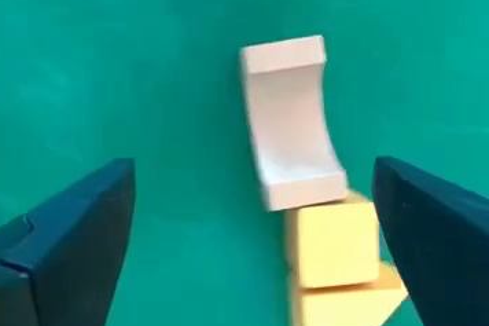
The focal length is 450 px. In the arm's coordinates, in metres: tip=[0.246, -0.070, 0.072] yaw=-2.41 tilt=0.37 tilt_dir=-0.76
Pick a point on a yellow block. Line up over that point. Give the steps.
Yellow block: at (331, 244)
Where the gripper would land: (254, 151)
Offset right in the picture: about 0.027 m
Offset up in the picture: about -0.033 m
Picture right, in the arm's axes = (cos(yaw), sin(yaw)) = (cos(-2.41), sin(-2.41)) = (-0.744, -0.668)
Picture up, in the arm's axes = (-sin(yaw), cos(yaw)) = (0.668, -0.744)
Move = offset right * picture right + offset up * picture up = 0.027 * (-0.744, -0.668) + (-0.033) * (0.668, -0.744) = (-0.042, 0.007) m
New position = tip + move = (0.246, -0.070) + (-0.042, 0.007) = (0.204, -0.063) m
Length of the move = sqrt((-0.042)^2 + 0.007^2) = 0.043 m
Lined up before moving (within 0.02 m)? 0.043 >= 0.02, so no
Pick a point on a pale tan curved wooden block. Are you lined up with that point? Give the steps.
Pale tan curved wooden block: at (290, 123)
Where the gripper would land: (254, 151)
Offset right in the picture: about 0.014 m
Offset up in the picture: about 0.011 m
Picture right, in the arm's axes = (cos(yaw), sin(yaw)) = (cos(-2.41), sin(-2.41)) = (-0.744, -0.668)
Picture up, in the arm's axes = (-sin(yaw), cos(yaw)) = (0.668, -0.744)
Move = offset right * picture right + offset up * picture up = 0.014 * (-0.744, -0.668) + 0.011 * (0.668, -0.744) = (-0.003, -0.018) m
New position = tip + move = (0.246, -0.070) + (-0.003, -0.018) = (0.243, -0.088) m
Length of the move = sqrt((-0.003)^2 + (-0.018)^2) = 0.018 m
Lined up (within 0.02 m)? 0.018 < 0.02, so yes
